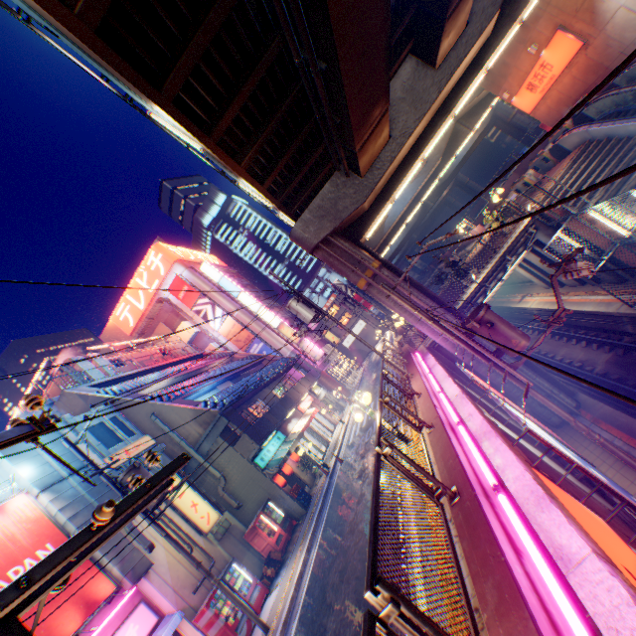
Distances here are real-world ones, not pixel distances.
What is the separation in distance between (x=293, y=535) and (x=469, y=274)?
56.7 ft

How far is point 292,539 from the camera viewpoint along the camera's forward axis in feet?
53.4

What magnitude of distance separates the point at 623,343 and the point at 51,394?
3659 cm

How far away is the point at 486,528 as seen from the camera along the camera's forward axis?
3.69 metres

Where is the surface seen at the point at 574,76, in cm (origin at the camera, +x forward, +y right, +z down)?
(1878, 1517, -1429)

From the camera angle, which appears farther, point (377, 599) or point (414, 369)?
point (414, 369)

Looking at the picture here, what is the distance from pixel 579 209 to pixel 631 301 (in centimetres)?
538

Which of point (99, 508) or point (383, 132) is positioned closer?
point (99, 508)

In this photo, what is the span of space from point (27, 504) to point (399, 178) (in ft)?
67.7

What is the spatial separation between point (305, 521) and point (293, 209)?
15.5m

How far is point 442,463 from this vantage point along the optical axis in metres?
5.57

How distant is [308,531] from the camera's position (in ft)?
47.6

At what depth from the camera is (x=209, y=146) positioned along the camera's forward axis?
7.99 m

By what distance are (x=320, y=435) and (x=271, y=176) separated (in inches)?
854

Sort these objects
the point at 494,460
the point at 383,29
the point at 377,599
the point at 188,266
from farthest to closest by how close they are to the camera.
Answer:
the point at 188,266 → the point at 383,29 → the point at 494,460 → the point at 377,599

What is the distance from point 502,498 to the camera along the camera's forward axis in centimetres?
411

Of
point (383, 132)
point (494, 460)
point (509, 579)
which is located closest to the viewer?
point (509, 579)

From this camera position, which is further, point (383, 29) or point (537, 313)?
point (537, 313)

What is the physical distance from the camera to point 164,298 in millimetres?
40781

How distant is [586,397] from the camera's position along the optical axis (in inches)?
551

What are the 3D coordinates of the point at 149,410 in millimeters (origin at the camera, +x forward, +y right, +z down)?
(19625, -10395, 5734)

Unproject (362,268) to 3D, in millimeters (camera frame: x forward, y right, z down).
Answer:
(15617, 2172, -2416)

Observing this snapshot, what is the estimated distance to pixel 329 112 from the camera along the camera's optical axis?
978 centimetres
